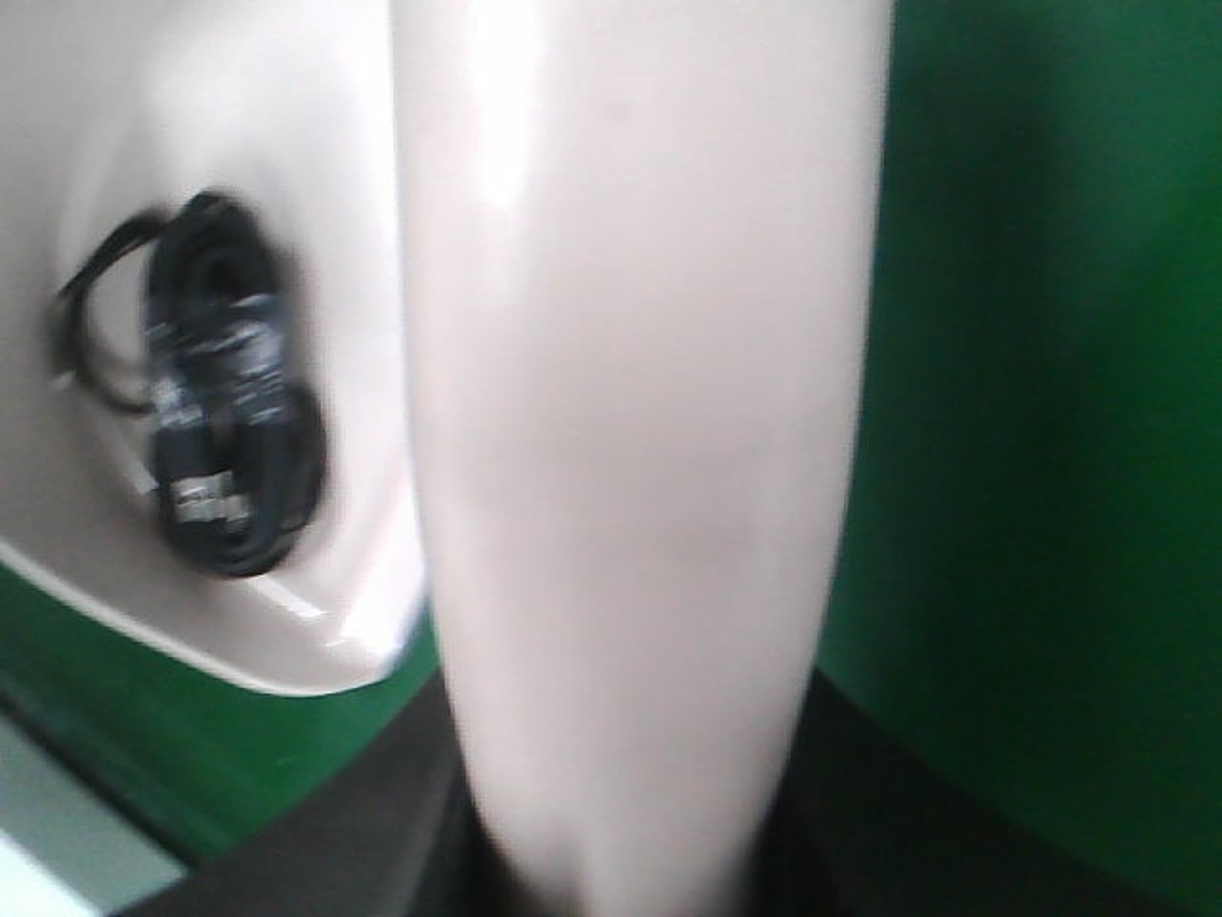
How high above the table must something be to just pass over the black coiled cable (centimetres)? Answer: 4.2 cm.
